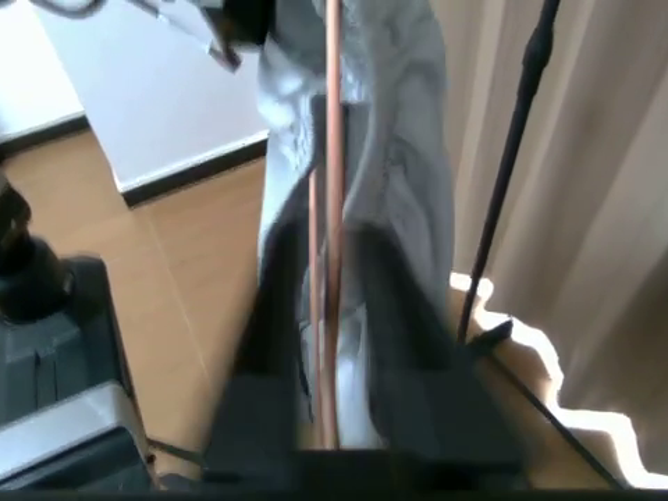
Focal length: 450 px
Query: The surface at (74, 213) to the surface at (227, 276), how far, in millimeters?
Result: About 849 millimeters.
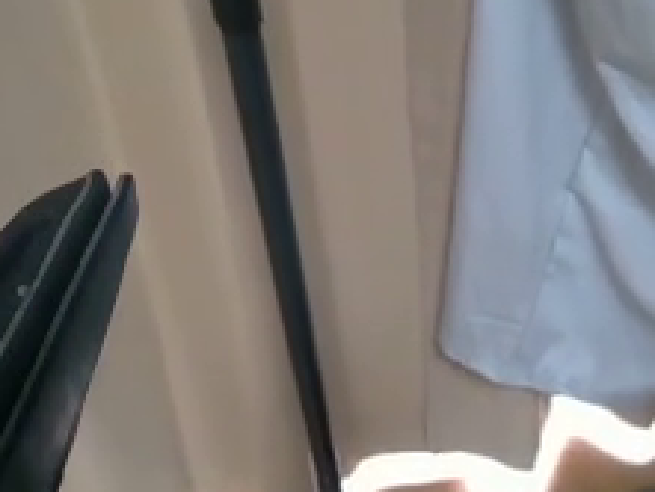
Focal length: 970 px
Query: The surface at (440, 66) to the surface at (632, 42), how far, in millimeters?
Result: About 194 millimeters.
